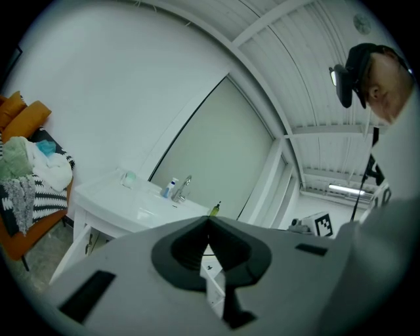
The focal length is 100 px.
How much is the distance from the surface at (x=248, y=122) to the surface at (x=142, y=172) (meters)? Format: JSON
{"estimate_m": 1.56}

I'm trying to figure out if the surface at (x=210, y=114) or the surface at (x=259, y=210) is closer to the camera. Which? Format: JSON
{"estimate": "surface at (x=210, y=114)"}

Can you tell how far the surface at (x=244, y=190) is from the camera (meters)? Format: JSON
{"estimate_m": 1.55}

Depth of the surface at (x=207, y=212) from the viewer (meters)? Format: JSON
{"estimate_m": 0.94}

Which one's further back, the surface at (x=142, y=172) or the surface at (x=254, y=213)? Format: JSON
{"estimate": "surface at (x=254, y=213)"}

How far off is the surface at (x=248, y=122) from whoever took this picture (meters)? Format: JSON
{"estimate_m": 1.43}

